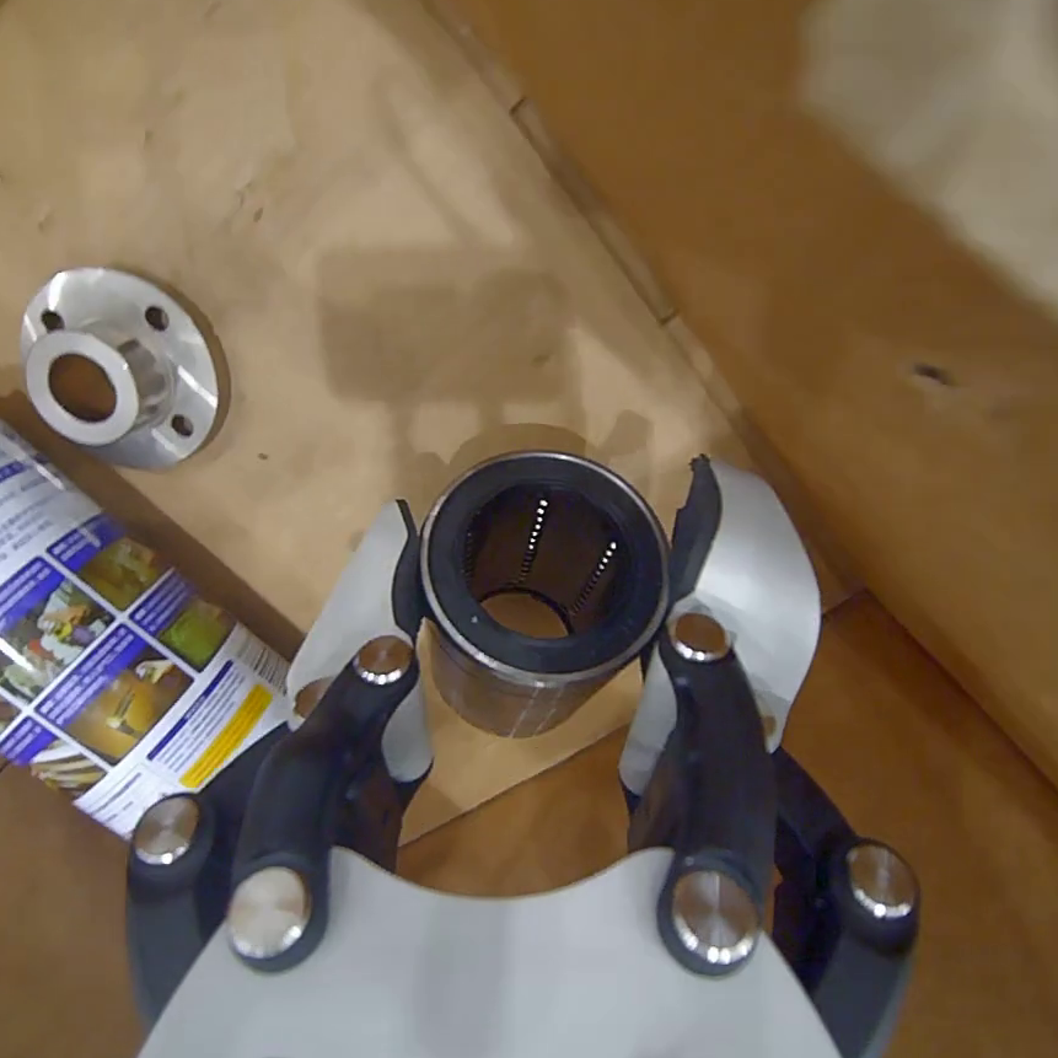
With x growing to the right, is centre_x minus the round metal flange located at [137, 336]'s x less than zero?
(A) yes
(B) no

B

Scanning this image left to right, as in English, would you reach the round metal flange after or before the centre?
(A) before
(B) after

A

